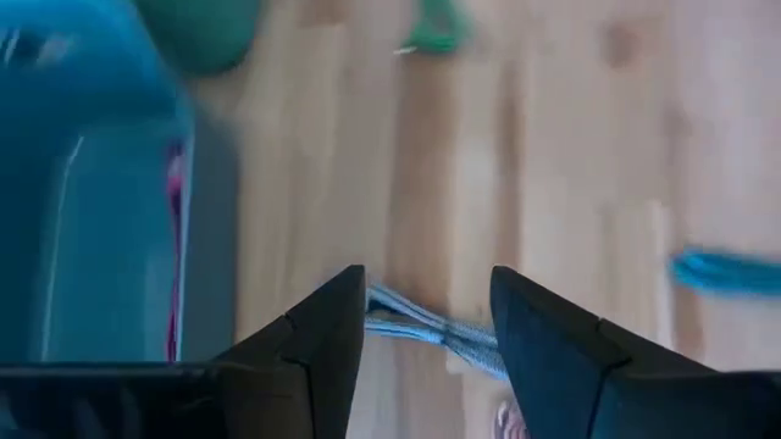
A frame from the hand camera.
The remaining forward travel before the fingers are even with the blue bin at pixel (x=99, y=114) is 21.0cm.
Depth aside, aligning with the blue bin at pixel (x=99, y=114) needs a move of 23.4cm to the left and 3.2cm up.
